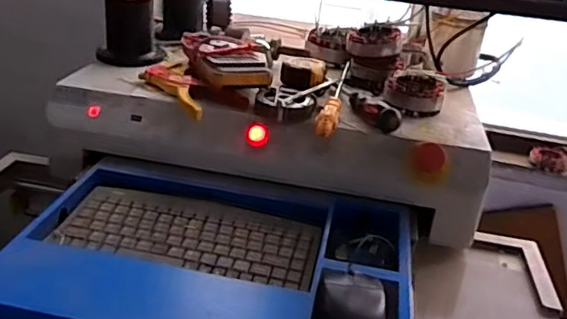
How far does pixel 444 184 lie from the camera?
2.310 feet

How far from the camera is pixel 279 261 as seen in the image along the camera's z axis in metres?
0.641

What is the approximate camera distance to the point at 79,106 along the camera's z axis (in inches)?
30.81

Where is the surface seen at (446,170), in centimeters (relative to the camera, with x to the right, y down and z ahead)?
(19.9, 1.4, 69.8)

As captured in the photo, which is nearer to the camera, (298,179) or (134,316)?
(134,316)

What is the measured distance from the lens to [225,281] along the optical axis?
1.986ft

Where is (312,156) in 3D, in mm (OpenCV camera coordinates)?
(38, -3, 738)

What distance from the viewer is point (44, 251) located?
58.6 cm

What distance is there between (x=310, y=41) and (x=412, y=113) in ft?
0.868

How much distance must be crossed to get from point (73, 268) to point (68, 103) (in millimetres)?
289

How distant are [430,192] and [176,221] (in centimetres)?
31.5

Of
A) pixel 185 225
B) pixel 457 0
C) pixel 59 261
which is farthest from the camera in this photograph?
pixel 457 0

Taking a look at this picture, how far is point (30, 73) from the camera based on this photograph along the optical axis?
1.765 metres

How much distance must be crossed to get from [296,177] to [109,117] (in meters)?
0.267

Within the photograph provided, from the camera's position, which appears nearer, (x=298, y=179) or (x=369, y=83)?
(x=298, y=179)

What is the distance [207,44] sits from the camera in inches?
33.73

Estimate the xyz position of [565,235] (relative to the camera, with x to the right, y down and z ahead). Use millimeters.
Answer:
(697, 186, 1414)

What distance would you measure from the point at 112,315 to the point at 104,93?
372 millimetres

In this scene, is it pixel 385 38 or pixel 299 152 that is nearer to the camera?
pixel 299 152

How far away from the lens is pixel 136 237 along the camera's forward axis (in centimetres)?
65.8

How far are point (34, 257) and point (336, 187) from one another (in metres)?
0.364

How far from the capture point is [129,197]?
72.2 centimetres

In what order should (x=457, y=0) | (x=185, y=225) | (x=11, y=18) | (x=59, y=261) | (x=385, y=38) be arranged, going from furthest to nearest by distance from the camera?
(x=11, y=18) → (x=385, y=38) → (x=457, y=0) → (x=185, y=225) → (x=59, y=261)
